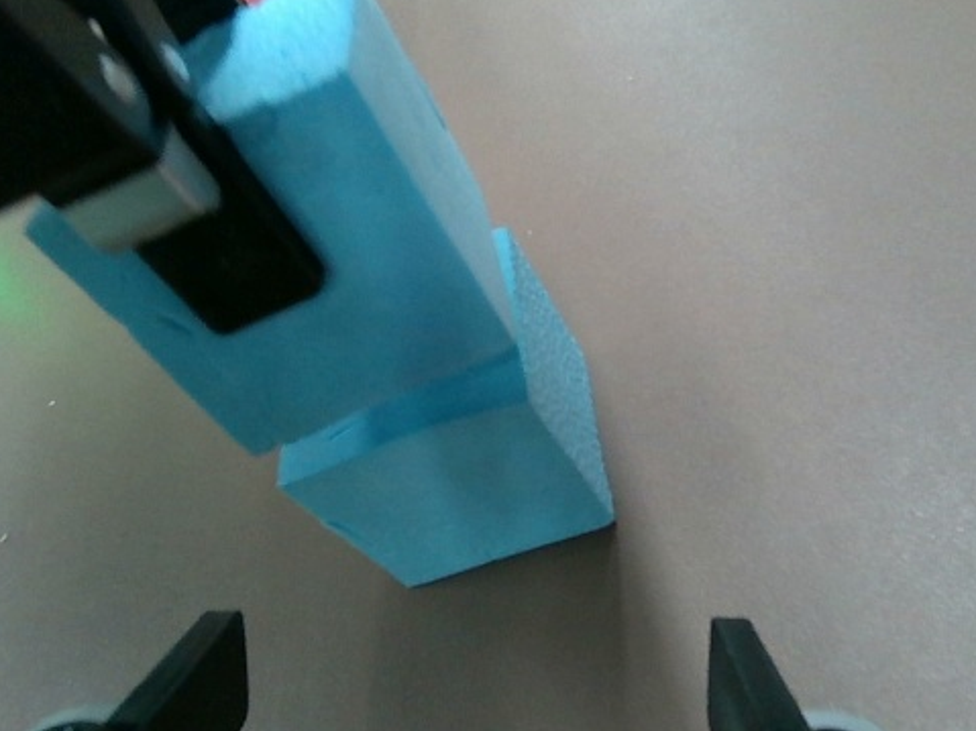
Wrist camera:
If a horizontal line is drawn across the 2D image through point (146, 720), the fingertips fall above it.
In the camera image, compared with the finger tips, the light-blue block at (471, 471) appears higher.
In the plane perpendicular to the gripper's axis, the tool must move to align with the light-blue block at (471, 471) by 0.4cm to the left and 2.9cm up.
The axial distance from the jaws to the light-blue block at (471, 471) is 2.1cm.
